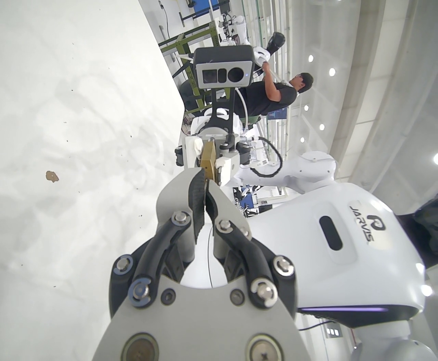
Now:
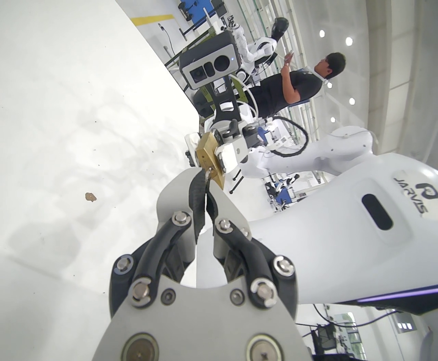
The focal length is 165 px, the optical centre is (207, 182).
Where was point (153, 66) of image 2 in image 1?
[147, 43]
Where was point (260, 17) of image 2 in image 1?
[260, 26]
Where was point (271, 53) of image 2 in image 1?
[261, 63]
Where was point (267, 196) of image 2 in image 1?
[233, 198]
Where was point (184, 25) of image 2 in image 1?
[185, 10]
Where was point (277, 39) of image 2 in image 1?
[271, 53]
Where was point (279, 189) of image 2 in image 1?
[244, 194]
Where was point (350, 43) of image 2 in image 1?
[333, 74]
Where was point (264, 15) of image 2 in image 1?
[263, 25]
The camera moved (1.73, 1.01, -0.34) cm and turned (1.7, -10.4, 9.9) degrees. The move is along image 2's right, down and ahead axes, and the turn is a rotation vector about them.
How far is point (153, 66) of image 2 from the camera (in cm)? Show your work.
Same point in image 1: (147, 43)
Lens distortion: too large to triangulate
Depth ~ 49.7 cm
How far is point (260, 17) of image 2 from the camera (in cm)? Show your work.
Same point in image 1: (260, 26)
Lens distortion: too large to triangulate
Depth ~ 399.6 cm
